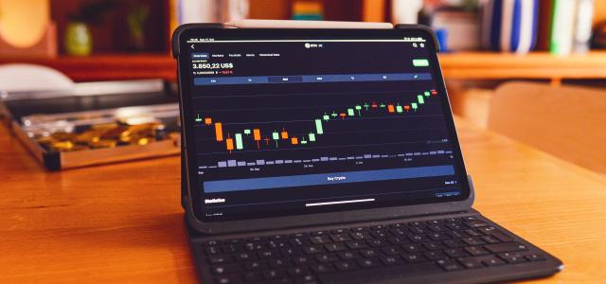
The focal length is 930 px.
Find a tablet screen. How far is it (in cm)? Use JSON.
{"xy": [315, 123], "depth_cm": 77.0}
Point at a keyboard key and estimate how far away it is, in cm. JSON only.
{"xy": [506, 247], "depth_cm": 68.6}
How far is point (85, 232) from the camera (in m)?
0.733
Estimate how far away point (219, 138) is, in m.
0.738
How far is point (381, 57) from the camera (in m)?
0.809
